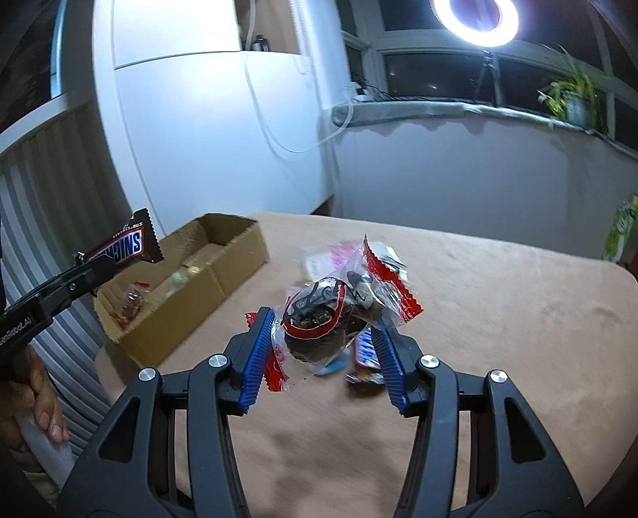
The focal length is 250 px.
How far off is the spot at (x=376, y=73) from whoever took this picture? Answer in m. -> 1.145m
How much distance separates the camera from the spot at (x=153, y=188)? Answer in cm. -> 34.4cm
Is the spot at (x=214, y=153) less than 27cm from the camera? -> no
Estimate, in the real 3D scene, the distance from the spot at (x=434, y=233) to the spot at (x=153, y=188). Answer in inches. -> 18.8in
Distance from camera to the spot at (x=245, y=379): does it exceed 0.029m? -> yes
